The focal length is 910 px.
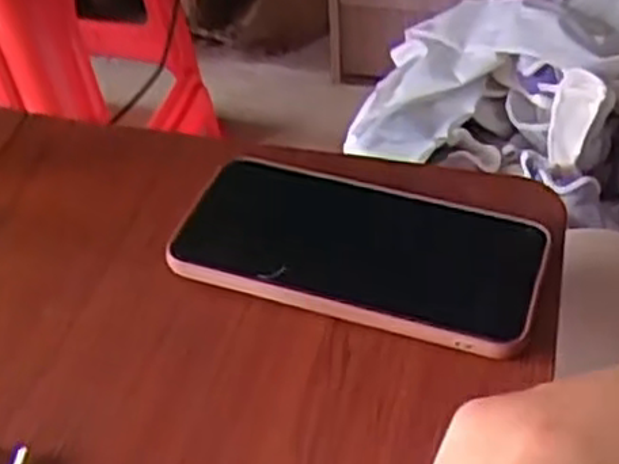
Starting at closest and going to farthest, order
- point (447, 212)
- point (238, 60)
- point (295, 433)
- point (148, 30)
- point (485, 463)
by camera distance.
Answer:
1. point (485, 463)
2. point (295, 433)
3. point (447, 212)
4. point (148, 30)
5. point (238, 60)

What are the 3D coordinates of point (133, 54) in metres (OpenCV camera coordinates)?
(-0.258, -0.260, 1.361)

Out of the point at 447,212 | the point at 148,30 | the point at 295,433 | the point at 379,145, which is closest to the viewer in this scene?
the point at 295,433

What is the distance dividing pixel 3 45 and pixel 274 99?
502 millimetres

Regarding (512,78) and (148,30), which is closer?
(512,78)

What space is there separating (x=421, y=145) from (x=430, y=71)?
11.5cm

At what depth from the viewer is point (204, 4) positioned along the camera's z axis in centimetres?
145.9

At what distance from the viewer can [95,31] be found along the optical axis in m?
1.356

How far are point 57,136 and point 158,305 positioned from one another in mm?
138

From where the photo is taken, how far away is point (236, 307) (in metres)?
0.399

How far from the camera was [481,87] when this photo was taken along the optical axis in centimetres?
93.0

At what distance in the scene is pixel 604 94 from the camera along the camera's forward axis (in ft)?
2.546

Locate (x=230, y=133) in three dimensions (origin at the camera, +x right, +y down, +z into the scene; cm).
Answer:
(-12.2, -15.1, 141.1)

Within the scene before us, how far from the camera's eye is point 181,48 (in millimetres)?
1316

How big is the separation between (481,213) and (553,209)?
3.7 centimetres

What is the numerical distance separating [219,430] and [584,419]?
0.201 m

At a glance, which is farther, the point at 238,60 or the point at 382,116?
the point at 238,60

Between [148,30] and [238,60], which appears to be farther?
[238,60]

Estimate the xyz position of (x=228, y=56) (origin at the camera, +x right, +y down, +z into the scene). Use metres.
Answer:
(-0.132, -0.289, 1.513)

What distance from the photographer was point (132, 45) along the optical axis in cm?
135.7

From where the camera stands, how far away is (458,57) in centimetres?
94.4

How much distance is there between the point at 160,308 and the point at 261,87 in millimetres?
1052

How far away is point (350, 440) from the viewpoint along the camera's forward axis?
35.0cm
